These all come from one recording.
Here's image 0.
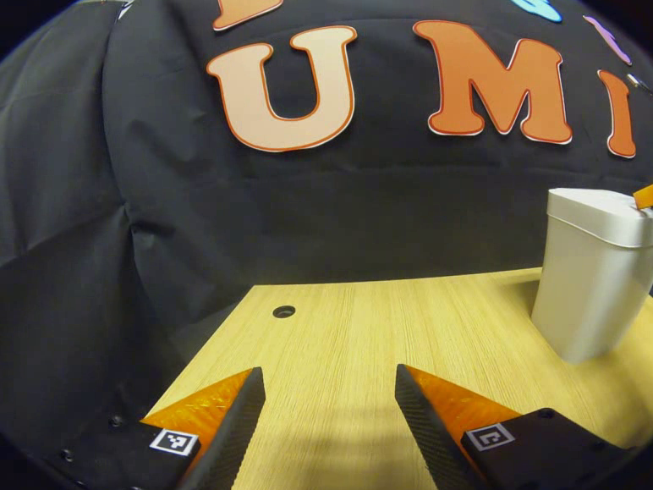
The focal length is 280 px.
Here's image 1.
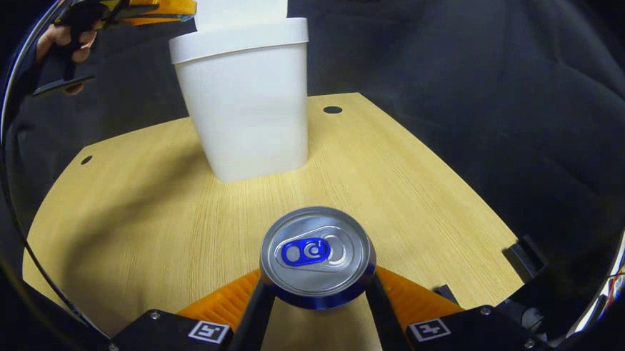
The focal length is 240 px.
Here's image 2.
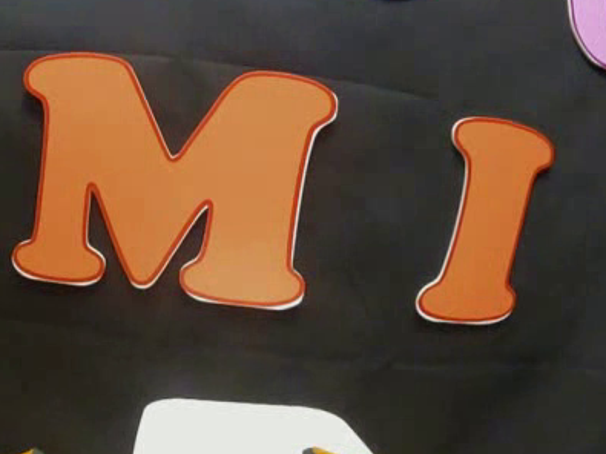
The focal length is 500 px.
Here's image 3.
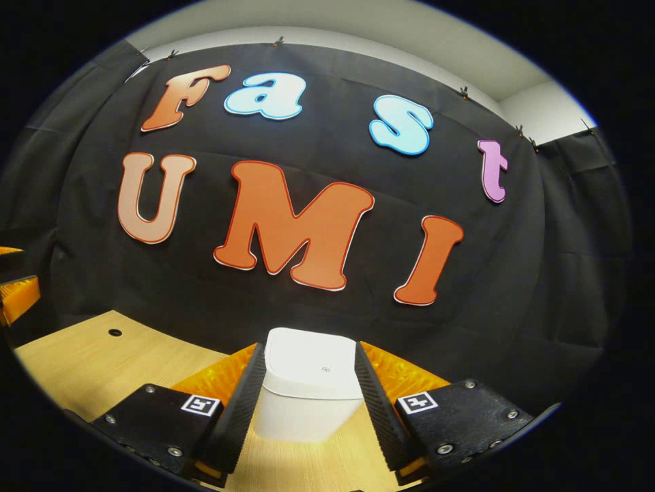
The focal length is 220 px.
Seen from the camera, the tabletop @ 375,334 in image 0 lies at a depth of 18.3 inches.
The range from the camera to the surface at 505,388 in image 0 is 10.9 inches.
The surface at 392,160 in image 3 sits 20.7 inches from the camera.
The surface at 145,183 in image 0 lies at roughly 18.7 inches from the camera.
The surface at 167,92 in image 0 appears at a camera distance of 16.9 inches.
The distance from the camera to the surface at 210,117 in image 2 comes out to 20.8 inches.
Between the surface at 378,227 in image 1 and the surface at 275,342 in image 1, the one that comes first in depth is the surface at 275,342 in image 1.
